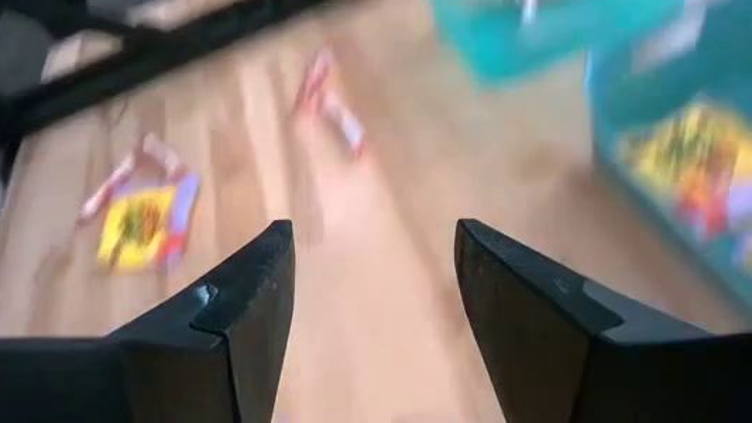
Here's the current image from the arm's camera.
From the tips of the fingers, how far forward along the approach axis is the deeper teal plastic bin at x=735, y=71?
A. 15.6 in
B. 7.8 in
B
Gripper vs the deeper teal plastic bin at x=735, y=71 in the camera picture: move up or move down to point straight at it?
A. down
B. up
B
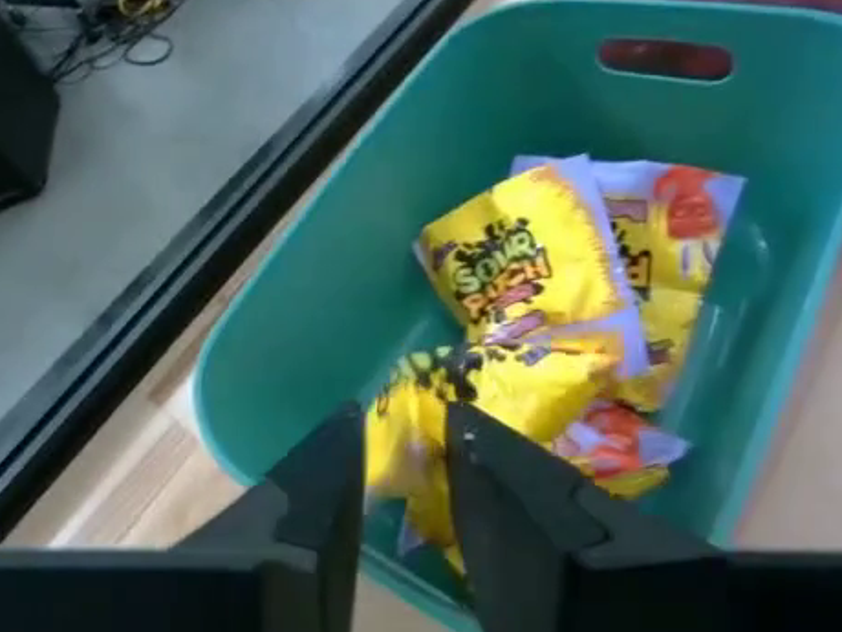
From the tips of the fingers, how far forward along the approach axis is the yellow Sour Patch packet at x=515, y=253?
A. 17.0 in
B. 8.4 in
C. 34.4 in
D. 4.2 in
D
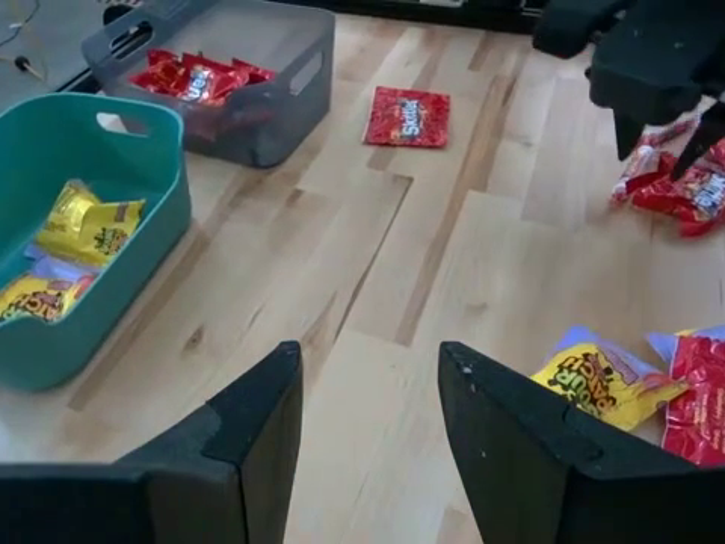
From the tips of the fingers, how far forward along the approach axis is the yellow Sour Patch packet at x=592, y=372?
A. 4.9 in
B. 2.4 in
A
